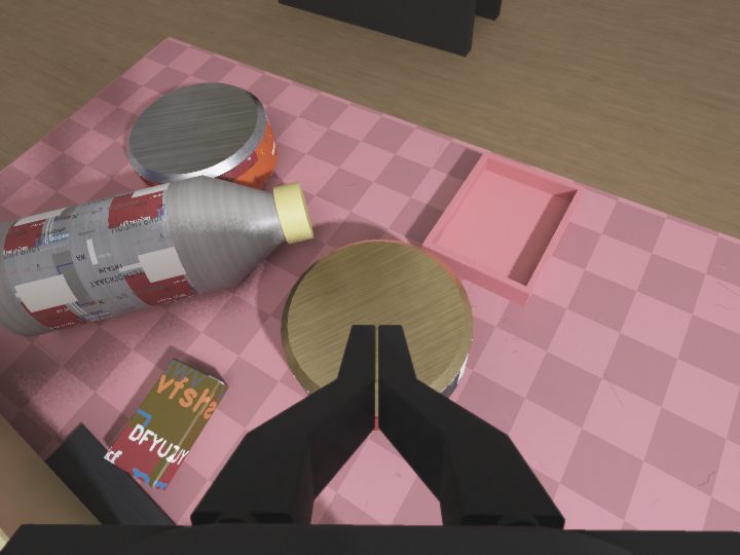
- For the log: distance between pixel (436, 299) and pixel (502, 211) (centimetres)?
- 8.9 centimetres
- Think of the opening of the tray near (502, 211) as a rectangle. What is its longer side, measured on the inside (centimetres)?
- 6.9 centimetres
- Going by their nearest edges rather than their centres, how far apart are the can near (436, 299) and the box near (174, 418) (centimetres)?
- 3.4 centimetres
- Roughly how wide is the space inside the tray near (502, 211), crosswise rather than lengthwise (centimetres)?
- 5.3 centimetres
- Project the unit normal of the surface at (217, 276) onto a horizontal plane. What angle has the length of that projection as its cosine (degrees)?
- 3 deg
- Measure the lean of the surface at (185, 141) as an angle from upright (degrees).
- 90 deg
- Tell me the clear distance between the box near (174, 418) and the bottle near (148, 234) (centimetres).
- 2.9 centimetres
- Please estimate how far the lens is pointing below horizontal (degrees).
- 59 deg
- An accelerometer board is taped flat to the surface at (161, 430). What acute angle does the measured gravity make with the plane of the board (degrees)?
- 90 deg
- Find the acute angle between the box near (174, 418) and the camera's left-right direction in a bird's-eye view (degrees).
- 64 deg
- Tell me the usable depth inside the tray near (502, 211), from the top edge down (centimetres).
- 1.1 centimetres
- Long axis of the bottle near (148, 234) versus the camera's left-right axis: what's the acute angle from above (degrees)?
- 14 deg
